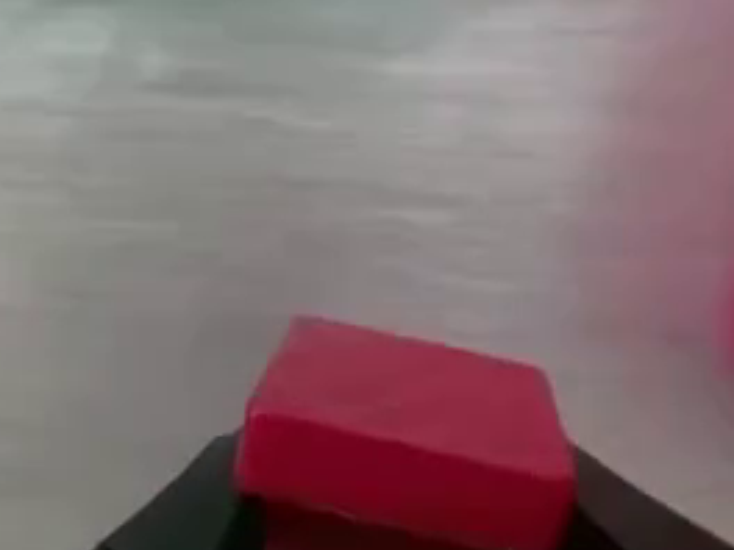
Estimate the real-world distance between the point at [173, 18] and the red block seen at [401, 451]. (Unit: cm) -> About 11.2 cm apart.
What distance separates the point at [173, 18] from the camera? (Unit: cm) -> Looks like 16.6 cm.
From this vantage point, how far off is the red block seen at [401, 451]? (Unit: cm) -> I'd say 8.2 cm.
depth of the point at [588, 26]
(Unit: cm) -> Close to 17.7 cm.
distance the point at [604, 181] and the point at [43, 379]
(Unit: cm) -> 12.2 cm or so.
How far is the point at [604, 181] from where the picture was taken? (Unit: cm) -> Close to 18.7 cm.
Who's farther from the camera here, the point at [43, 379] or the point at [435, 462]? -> the point at [43, 379]
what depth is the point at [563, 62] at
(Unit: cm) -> Estimated at 17.8 cm.
